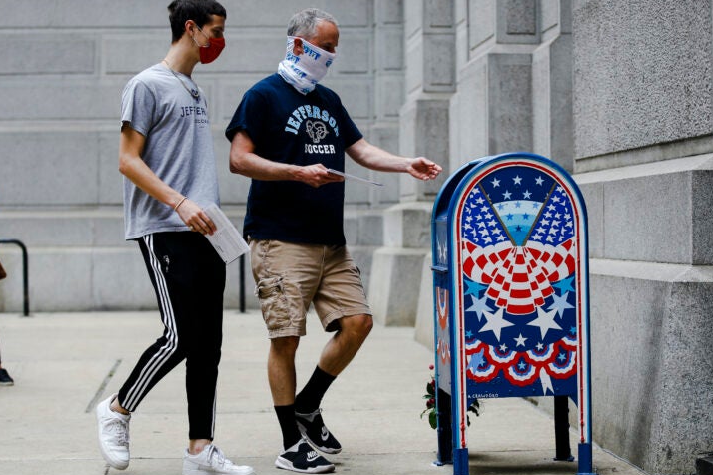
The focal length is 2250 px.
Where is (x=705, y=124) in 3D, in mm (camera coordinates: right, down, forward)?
(1462, -475, 9420)

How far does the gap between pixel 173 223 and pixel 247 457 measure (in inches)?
58.8

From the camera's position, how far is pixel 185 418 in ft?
40.4

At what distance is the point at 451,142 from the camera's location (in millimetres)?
19404

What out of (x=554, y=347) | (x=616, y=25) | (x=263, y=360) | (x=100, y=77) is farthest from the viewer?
(x=100, y=77)

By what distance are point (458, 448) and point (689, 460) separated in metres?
0.94

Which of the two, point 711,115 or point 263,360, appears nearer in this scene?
point 711,115

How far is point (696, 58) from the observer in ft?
31.2

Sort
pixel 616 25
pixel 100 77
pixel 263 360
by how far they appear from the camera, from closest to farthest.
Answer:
1. pixel 616 25
2. pixel 263 360
3. pixel 100 77

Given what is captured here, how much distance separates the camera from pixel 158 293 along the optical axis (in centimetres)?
949

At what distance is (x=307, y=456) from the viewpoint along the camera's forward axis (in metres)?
9.67

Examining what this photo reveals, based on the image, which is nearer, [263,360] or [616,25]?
[616,25]

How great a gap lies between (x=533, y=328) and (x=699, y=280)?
2.32 ft

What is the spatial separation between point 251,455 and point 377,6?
16.3 m

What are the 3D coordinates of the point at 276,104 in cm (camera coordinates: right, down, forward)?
(-35, -59, 987)

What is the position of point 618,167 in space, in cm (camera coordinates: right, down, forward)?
(132, -36, 1134)

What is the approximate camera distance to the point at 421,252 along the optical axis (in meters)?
21.4

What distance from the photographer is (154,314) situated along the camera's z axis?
24.8 m

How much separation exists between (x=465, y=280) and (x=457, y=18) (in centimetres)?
1040

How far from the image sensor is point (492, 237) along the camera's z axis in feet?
29.8

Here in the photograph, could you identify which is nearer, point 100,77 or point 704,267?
point 704,267

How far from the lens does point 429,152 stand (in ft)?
70.5

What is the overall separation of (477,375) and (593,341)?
6.86 ft
